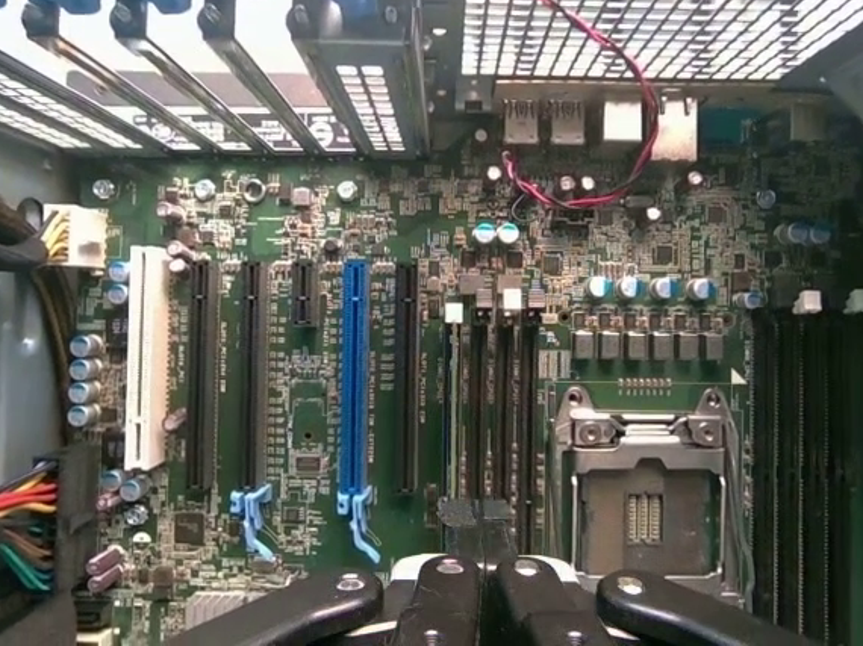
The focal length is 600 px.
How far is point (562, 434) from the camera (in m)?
0.24
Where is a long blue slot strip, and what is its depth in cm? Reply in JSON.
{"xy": [355, 495], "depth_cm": 23.0}
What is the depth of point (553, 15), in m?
0.16
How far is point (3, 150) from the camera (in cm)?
21.0
